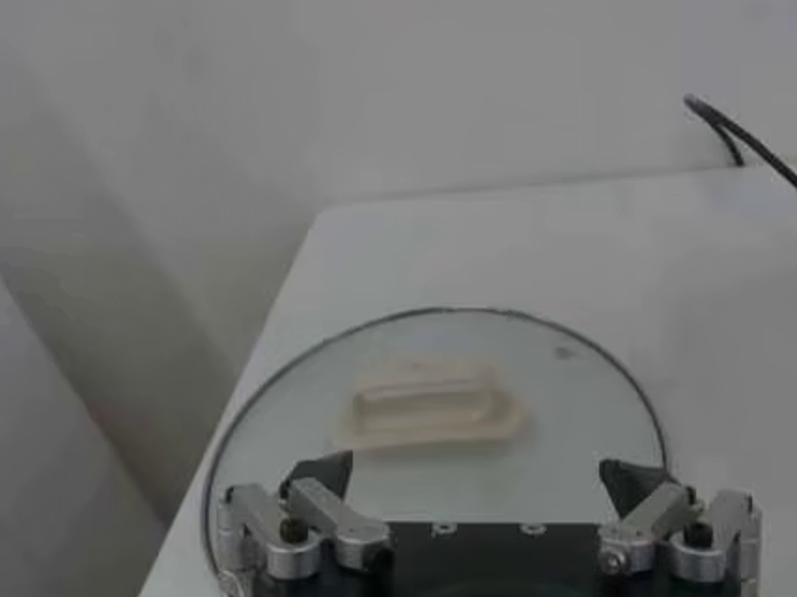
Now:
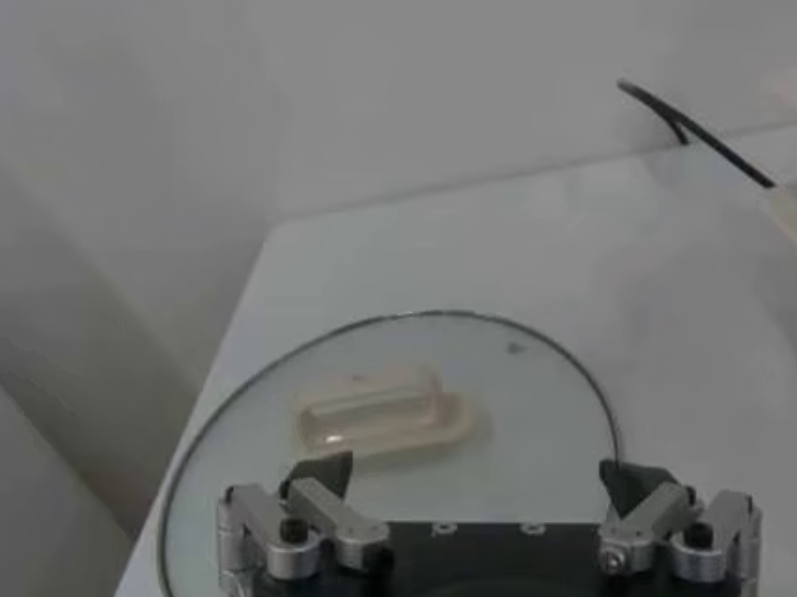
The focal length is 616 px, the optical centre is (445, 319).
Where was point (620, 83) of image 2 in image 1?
[687, 99]
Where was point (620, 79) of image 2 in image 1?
[688, 95]
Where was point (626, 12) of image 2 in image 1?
[700, 27]
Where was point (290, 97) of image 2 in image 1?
[355, 84]
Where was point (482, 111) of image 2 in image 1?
[544, 114]
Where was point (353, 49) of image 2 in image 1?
[423, 41]
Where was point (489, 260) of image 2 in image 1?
[541, 263]
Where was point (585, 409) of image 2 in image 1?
[634, 420]
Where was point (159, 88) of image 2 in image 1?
[228, 63]
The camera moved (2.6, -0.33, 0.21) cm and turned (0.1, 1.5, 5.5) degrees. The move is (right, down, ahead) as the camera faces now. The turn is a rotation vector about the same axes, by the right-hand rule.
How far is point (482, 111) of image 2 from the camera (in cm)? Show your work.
Match in image 1: (544, 114)
Lens distortion: small
With the camera's turn undone = (544, 114) rotated by (-0.1, -1.5, -5.5) degrees = (508, 108)
Shift in x = 508 - 482 = 26 px
Pixels from centre = 508 - 445 = 63 px
Depth = (focal length × move right - pixels from centre × move ahead) / shift = (616 × 2.6 - 63 × 0.21) / 26 = (1601.6 - 13.23) / 26 = 1588.37 / 26 = 61.1 cm
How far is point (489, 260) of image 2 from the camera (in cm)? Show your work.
Match in image 1: (541, 263)
Lens distortion: small
With the camera's turn undone = (541, 263) rotated by (-0.1, -1.5, -5.5) degrees = (519, 256)
Shift in x = 519 - 489 = 30 px
Pixels from centre = 519 - 445 = 74 px
Depth = (focal length × move right - pixels from centre × move ahead) / shift = (616 × 2.6 - 74 × 0.21) / 30 = (1601.6 - 15.54) / 30 = 1586.06 / 30 = 52.9 cm
